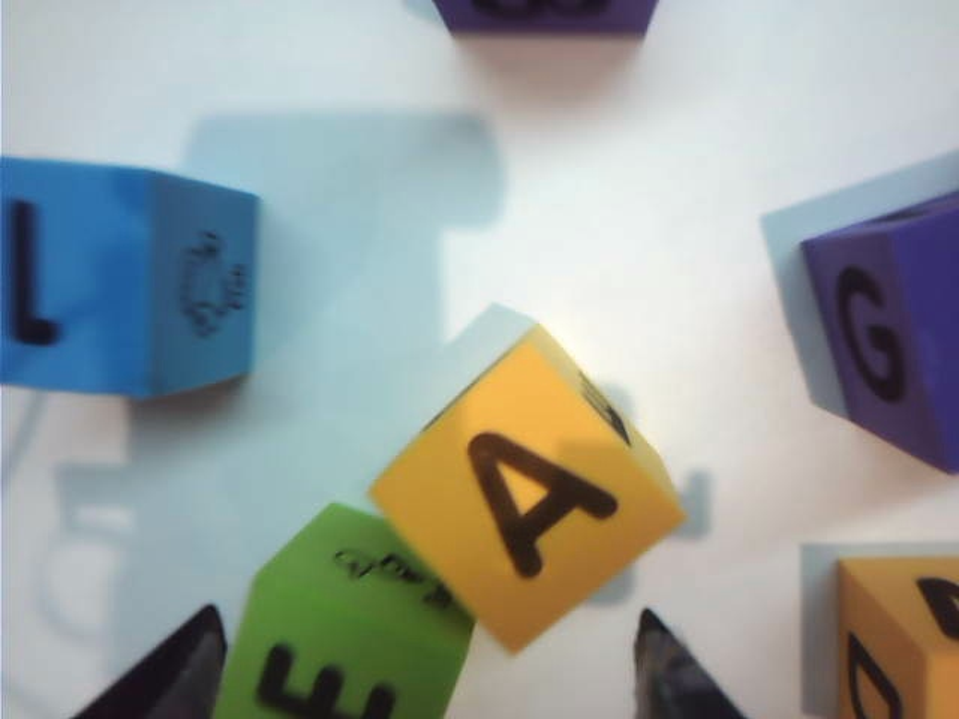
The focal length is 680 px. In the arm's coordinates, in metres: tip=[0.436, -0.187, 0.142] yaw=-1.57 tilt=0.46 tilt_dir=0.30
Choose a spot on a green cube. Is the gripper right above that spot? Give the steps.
Green cube: pixel (351, 632)
Going straight down, the gripper lands at: (481, 526)
Offset right in the picture ≈ -0.030 m
Offset up in the picture ≈ -0.027 m
Picture right, in the arm's axes = (cos(yaw), sin(yaw)) = (cos(-1.57), sin(-1.57)) = (0.001, -1.000)
Picture up, in the arm's axes = (-sin(yaw), cos(yaw)) = (1.000, 0.001)
Move = offset right × picture right + offset up × picture up = -0.030 × (0.001, -1.000) + (-0.027) × (1.000, 0.001) = (-0.027, 0.030) m
Target = tip + move = (0.436, -0.187) + (-0.027, 0.030) = (0.409, -0.157) m
Length of the move = √((-0.027)² + 0.030²) = 0.040 m
Lined up (within 0.02 m)? 0.040 ≥ 0.02, so no
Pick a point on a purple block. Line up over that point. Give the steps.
Purple block: pixel (884, 273)
Going straight down, the gripper lands at: (481, 526)
Offset right in the picture ≈ 0.076 m
Offset up in the picture ≈ 0.055 m
Picture right, in the arm's axes = (cos(yaw), sin(yaw)) = (cos(-1.57), sin(-1.57)) = (0.001, -1.000)
Picture up, in the arm's axes = (-sin(yaw), cos(yaw)) = (1.000, 0.001)
Move = offset right × picture right + offset up × picture up = 0.076 × (0.001, -1.000) + 0.055 × (1.000, 0.001) = (0.055, -0.076) m
Target = tip + move = (0.436, -0.187) + (0.055, -0.076) = (0.491, -0.263) m
Length of the move = √(0.055² + (-0.076)²) = 0.094 m
Lined up already (within 0.02 m)? 0.094 ≥ 0.02, so no
